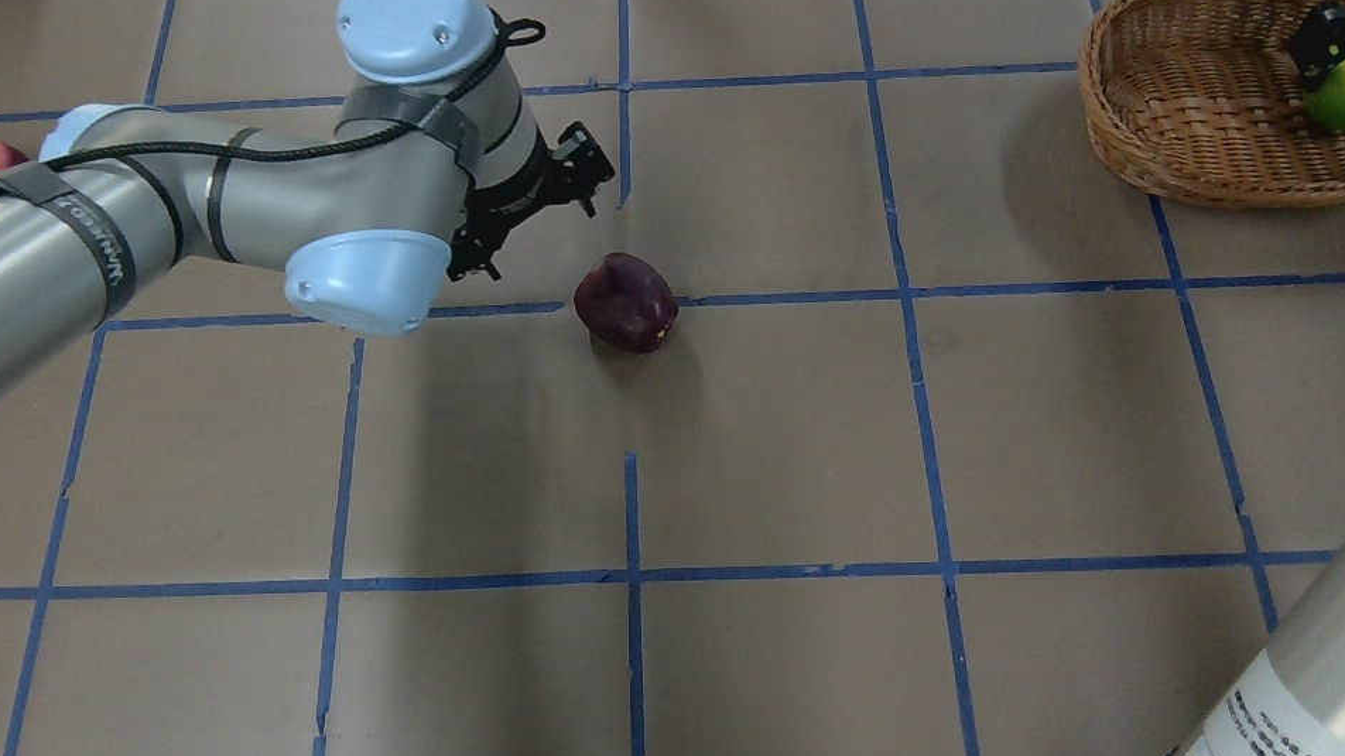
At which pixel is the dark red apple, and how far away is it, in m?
(626, 305), 0.811 m
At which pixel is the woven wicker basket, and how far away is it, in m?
(1191, 89), 0.922 m
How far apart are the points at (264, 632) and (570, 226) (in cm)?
43.2
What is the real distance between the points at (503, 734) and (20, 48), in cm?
86.2
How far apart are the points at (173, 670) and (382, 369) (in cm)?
28.8
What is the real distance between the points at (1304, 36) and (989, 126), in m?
0.250
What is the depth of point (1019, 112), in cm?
94.5
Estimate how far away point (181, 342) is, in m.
0.898
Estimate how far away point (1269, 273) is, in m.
0.862
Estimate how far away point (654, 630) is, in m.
0.768
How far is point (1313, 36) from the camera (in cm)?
80.0
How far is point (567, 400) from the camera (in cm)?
85.0
